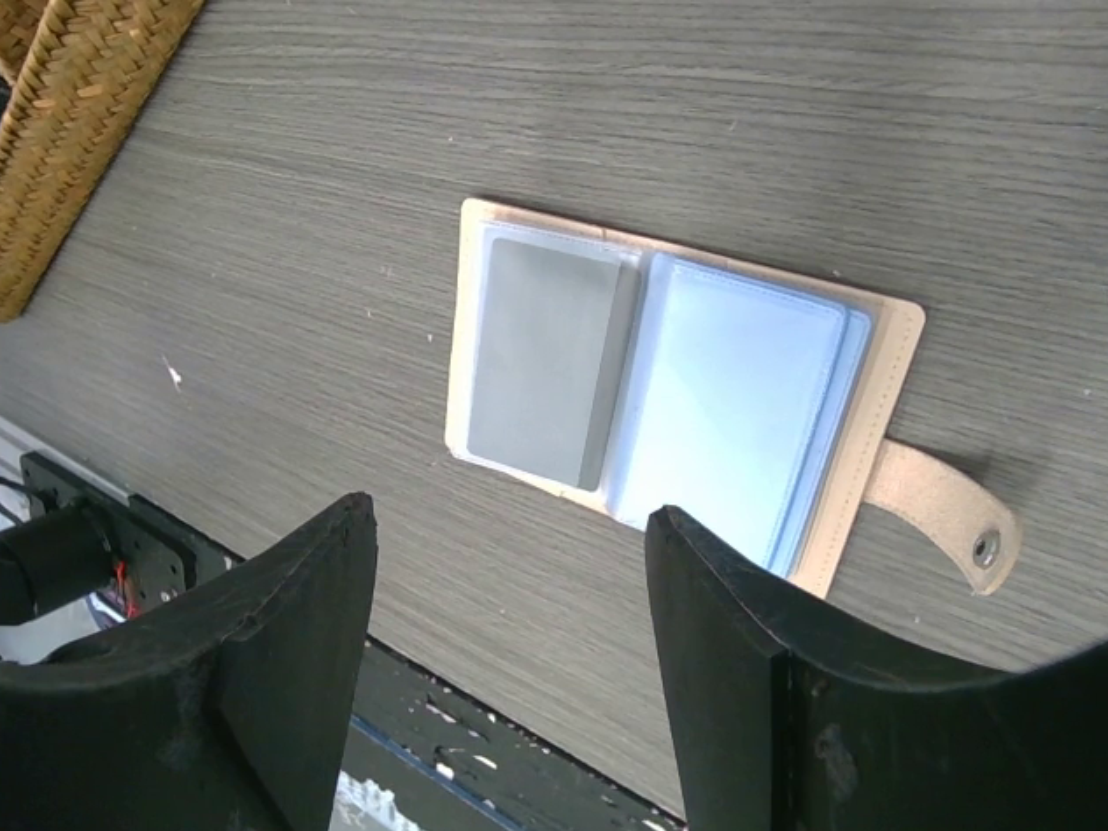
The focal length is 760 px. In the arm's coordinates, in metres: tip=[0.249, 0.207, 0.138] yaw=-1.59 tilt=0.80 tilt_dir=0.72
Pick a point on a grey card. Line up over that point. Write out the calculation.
Grey card: pixel (560, 297)
Going straight down, the gripper lands at: (725, 383)
Offset right in the image ≈ -0.059 m
Offset up in the image ≈ 0.022 m
Image right, in the arm's axes = (cos(yaw), sin(yaw)) = (cos(-1.59), sin(-1.59)) = (-0.019, -1.000)
Image up, in the arm's axes = (-sin(yaw), cos(yaw)) = (1.000, -0.019)
Move = offset right × image right + offset up × image up = -0.059 × (-0.019, -1.000) + 0.022 × (1.000, -0.019) = (0.023, 0.059) m
Goal = tip + move = (0.249, 0.207) + (0.023, 0.059) = (0.272, 0.266) m
Distance to move = √(0.023² + 0.059²) = 0.063 m
Already lined up (within 0.02 m)? 0.063 ≥ 0.02, so no
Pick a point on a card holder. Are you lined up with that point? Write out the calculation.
Card holder: pixel (677, 376)
Going straight down, the gripper lands at: (725, 383)
Offset right in the image ≈ -0.016 m
Offset up in the image ≈ 0.000 m
Image right, in the arm's axes = (cos(yaw), sin(yaw)) = (cos(-1.59), sin(-1.59)) = (-0.019, -1.000)
Image up, in the arm's axes = (-sin(yaw), cos(yaw)) = (1.000, -0.019)
Move = offset right × image right + offset up × image up = -0.016 × (-0.019, -1.000) + 0.000 × (1.000, -0.019) = (0.000, 0.016) m
Goal = tip + move = (0.249, 0.207) + (0.000, 0.016) = (0.249, 0.223) m
Distance to move = √(0.000² + 0.016²) = 0.016 m
Lined up (within 0.02 m)? 0.016 < 0.02, so yes
